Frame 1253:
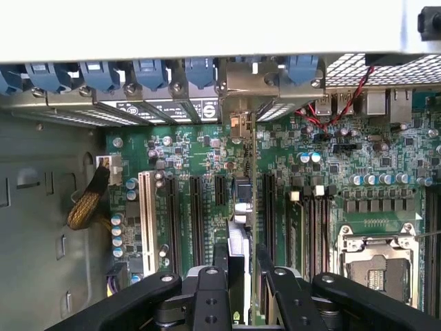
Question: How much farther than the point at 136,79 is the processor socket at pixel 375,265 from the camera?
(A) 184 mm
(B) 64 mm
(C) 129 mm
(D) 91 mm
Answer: (C) 129 mm

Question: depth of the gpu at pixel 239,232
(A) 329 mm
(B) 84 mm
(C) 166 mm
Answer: (C) 166 mm

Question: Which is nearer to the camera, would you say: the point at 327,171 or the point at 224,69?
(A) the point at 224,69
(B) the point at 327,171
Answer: (A) the point at 224,69

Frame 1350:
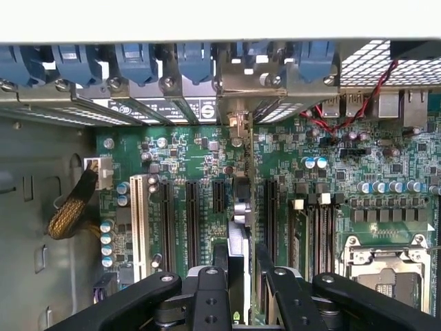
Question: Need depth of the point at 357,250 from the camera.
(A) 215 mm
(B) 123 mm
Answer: (A) 215 mm

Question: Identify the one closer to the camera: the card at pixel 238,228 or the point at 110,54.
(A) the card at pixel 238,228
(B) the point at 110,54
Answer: (B) the point at 110,54

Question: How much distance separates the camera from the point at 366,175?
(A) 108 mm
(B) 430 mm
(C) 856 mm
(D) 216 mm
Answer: (D) 216 mm

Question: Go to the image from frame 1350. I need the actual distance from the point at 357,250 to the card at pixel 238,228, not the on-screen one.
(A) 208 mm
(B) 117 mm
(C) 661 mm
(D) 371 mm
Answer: (B) 117 mm

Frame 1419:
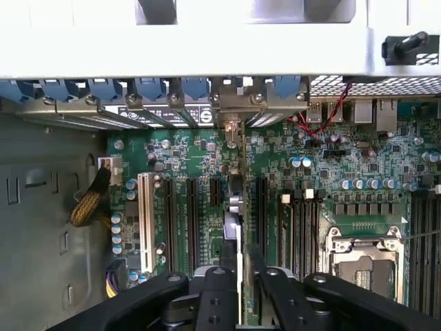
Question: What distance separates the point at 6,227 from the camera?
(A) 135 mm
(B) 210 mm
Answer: (A) 135 mm

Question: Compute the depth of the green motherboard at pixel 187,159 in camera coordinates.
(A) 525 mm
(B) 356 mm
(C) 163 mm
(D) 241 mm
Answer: (D) 241 mm

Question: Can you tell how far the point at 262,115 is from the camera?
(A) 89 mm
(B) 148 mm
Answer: (B) 148 mm

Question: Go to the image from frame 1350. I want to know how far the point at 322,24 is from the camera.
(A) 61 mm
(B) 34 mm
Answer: (A) 61 mm

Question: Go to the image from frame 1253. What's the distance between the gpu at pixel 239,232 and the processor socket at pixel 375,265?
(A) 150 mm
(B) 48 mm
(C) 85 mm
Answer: (A) 150 mm

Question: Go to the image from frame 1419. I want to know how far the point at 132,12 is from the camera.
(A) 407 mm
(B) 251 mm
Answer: (B) 251 mm

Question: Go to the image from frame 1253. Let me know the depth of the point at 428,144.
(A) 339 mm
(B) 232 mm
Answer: (B) 232 mm

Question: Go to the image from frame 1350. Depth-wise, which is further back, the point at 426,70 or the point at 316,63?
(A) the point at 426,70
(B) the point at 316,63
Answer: (A) the point at 426,70

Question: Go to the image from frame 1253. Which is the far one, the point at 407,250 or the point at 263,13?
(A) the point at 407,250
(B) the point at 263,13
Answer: (A) the point at 407,250

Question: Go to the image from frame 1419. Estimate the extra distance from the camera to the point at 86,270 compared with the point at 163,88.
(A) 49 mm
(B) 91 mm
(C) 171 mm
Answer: (B) 91 mm

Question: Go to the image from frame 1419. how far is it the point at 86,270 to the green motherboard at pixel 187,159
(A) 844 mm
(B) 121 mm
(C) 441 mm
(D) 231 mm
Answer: (B) 121 mm

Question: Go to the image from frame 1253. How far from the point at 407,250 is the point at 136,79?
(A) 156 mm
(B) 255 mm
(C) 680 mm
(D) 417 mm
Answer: (B) 255 mm

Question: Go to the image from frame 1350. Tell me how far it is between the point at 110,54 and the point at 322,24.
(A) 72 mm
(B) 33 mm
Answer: (A) 72 mm

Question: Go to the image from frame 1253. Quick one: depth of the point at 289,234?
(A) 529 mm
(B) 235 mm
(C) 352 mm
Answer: (B) 235 mm

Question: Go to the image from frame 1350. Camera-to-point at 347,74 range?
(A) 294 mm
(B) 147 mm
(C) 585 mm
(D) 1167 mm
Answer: (B) 147 mm

